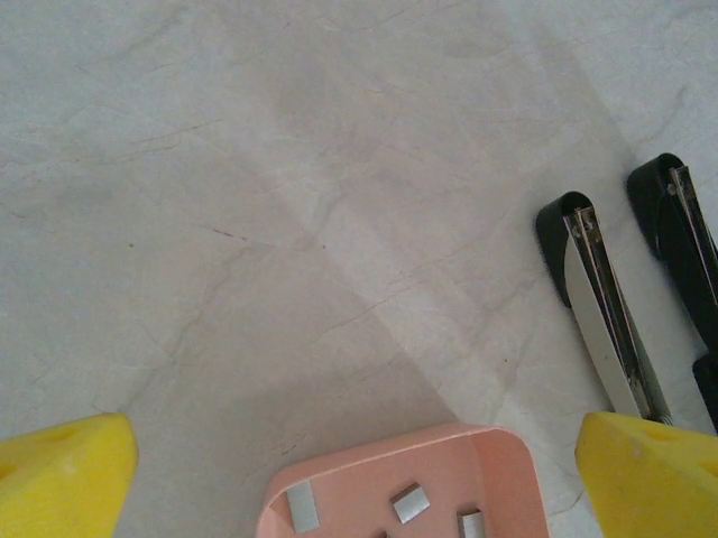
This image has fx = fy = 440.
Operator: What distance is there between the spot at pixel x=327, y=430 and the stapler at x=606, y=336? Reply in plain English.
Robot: The estimated distance from the stapler at x=606, y=336 to the spot at pixel x=327, y=430 is 6.5in.
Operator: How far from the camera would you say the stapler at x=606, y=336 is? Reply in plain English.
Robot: The depth at the stapler at x=606, y=336 is 9.8in.
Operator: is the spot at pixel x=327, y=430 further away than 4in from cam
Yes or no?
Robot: Yes.
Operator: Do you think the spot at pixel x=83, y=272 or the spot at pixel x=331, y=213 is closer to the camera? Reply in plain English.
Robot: Comparing the spot at pixel x=83, y=272 with the spot at pixel x=331, y=213, the nearer to the camera is the spot at pixel x=83, y=272.
